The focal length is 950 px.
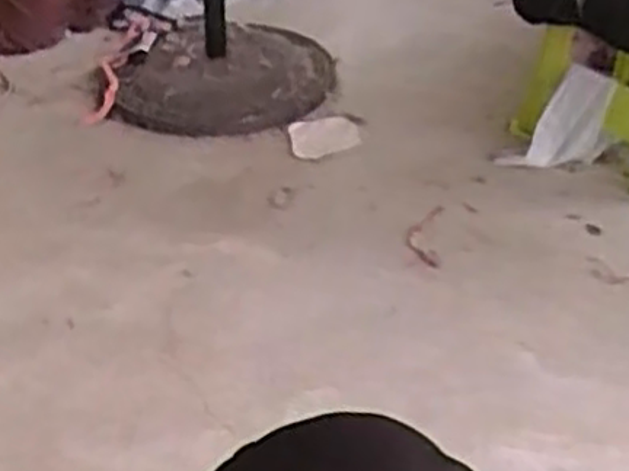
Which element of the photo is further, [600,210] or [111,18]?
[111,18]

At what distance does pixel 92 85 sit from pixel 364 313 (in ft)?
2.302

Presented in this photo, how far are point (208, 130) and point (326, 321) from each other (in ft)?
1.529

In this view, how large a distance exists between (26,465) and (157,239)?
1.337ft

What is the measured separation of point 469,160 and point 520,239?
20.7 centimetres

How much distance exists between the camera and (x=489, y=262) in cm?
123.3

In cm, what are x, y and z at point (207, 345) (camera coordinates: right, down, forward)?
(-12.0, 12.3, 105.2)

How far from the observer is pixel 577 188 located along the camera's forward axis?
1.372 metres

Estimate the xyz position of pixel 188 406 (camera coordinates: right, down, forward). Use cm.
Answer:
(-12.9, 17.6, 95.9)

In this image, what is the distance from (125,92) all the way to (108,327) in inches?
23.60

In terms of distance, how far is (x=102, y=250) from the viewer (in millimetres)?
1227

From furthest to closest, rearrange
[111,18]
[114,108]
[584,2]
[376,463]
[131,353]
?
[111,18] > [114,108] > [584,2] > [131,353] > [376,463]

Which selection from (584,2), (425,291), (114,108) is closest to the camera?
(425,291)

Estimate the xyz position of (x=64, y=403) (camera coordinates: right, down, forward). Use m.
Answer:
(-0.270, 0.182, 0.994)

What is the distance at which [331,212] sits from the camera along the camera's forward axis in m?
1.316

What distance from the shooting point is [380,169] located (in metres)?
1.412

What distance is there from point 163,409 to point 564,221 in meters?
0.620

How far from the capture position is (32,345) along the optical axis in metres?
1.093

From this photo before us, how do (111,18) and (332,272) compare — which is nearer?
(332,272)

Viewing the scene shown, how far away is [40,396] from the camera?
1.012m

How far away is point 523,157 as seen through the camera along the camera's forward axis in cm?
139.8

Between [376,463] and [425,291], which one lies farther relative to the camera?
[425,291]

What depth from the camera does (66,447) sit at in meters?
0.909
